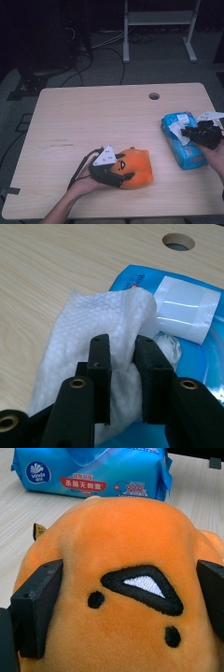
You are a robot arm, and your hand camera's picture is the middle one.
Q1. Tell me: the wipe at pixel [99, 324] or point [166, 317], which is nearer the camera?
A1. The wipe at pixel [99, 324] sits closer.

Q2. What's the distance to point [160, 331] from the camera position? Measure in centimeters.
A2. 14.1 cm or so.

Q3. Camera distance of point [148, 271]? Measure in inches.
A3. Roughly 6.6 in.

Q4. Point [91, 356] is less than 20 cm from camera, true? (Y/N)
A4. Y

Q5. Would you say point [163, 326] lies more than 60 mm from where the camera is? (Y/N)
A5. Y

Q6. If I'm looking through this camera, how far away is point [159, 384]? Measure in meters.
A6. The depth is 0.074 m.

